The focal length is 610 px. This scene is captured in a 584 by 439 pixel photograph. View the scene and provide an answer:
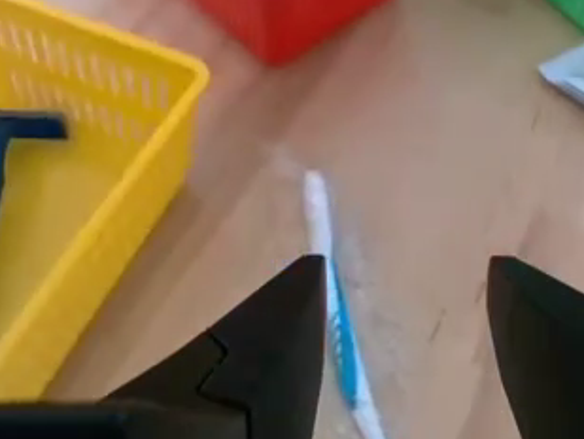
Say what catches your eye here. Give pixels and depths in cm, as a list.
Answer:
- pale toothbrush (348, 332): 21.9 cm

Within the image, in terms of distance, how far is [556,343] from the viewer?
75 millimetres

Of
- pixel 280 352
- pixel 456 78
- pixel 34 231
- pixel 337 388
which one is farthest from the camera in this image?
pixel 456 78

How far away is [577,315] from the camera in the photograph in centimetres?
7.7

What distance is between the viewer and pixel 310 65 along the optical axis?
0.285 m

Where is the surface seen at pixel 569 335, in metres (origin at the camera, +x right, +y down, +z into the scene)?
(0.034, 0.014, 0.071)

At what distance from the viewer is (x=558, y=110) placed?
0.273m

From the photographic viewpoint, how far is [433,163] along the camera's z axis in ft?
0.850

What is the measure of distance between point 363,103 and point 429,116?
0.031m

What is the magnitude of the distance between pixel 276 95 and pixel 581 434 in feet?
0.738

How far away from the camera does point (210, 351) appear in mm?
73

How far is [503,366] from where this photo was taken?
96 mm

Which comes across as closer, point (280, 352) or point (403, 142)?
point (280, 352)

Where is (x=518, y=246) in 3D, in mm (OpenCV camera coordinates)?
(92, 11, 240)

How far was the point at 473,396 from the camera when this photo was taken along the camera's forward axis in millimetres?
213

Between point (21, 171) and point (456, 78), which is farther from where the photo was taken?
point (456, 78)

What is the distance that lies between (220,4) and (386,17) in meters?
0.083

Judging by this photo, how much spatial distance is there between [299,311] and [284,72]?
8.44 inches
